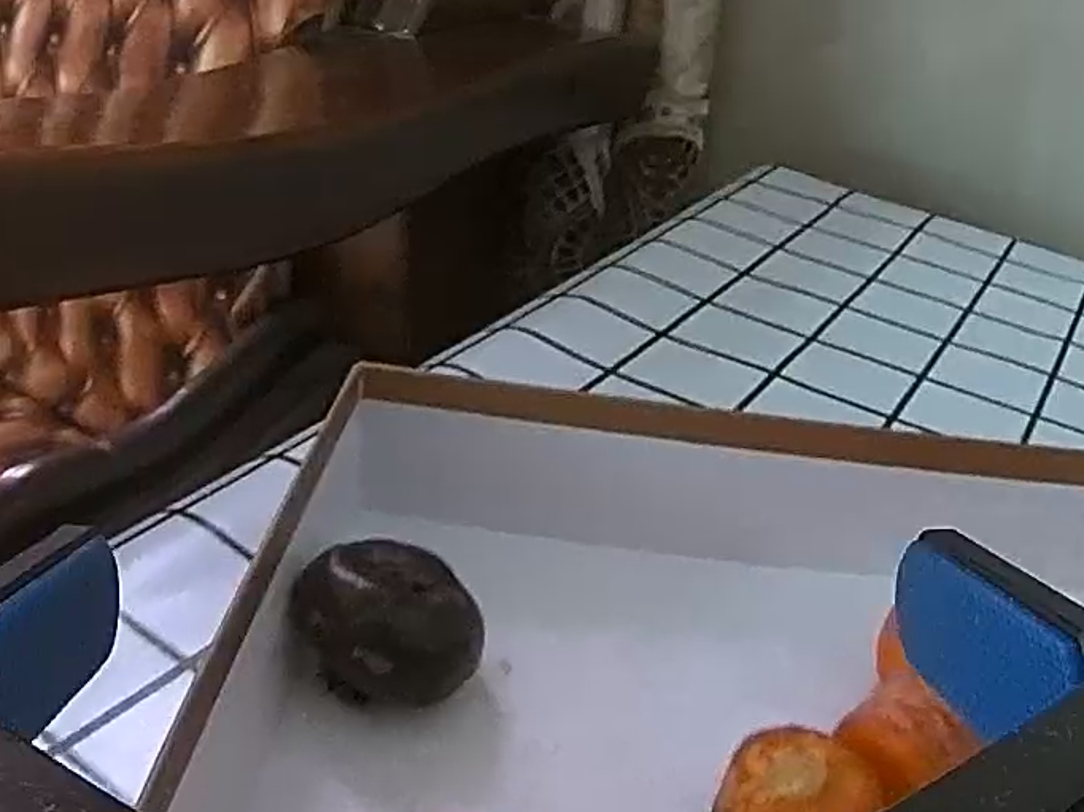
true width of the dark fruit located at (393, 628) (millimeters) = 37
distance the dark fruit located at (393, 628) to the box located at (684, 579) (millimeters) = 91
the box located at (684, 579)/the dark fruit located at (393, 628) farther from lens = box
